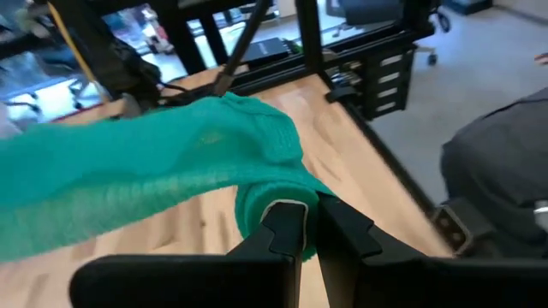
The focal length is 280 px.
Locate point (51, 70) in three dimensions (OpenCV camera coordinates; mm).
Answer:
(-2228, -859, 2713)

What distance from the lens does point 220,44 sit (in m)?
1.453

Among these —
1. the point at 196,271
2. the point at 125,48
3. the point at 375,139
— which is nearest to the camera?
the point at 196,271

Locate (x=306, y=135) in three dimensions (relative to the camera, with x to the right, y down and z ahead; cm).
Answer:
(5.5, -3.8, 49.6)

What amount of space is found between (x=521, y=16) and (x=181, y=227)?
2850 mm

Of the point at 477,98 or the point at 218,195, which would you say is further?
the point at 477,98

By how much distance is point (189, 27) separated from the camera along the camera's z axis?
0.880m

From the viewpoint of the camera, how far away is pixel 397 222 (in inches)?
13.70

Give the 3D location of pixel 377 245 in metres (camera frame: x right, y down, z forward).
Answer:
(0.023, 0.020, 0.063)

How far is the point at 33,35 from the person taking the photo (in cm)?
157.8

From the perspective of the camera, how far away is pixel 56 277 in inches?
15.91

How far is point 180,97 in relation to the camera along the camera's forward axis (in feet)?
2.094

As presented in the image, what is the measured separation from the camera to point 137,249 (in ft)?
1.334

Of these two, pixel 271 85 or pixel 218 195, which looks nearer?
pixel 218 195

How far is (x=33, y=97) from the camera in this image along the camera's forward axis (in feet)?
10.583

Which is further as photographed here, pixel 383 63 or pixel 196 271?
pixel 383 63

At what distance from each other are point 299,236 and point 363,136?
1.381 ft

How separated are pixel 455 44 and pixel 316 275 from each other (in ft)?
7.661

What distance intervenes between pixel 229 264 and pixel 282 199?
61 mm

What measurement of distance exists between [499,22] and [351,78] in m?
2.260

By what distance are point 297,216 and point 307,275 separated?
0.911 feet

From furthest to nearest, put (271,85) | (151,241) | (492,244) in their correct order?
1. (271,85)
2. (151,241)
3. (492,244)

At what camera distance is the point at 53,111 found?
2940 millimetres
